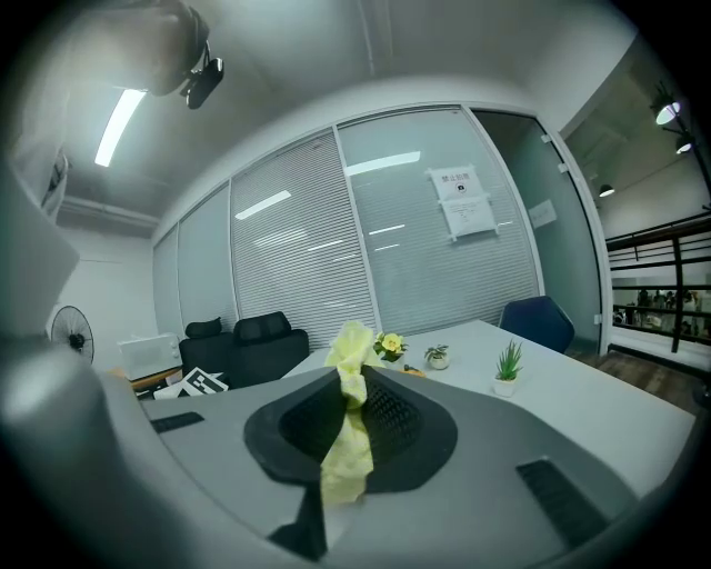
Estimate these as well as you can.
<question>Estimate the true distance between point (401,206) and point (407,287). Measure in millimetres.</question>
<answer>507 millimetres</answer>
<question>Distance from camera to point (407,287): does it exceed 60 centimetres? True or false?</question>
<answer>true</answer>
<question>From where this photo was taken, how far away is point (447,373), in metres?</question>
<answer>0.444 metres</answer>
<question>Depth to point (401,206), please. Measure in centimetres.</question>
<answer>97.2 centimetres</answer>
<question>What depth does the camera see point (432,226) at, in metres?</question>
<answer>0.927 metres</answer>
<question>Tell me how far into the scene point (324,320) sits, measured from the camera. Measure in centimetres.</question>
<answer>105.4 centimetres</answer>
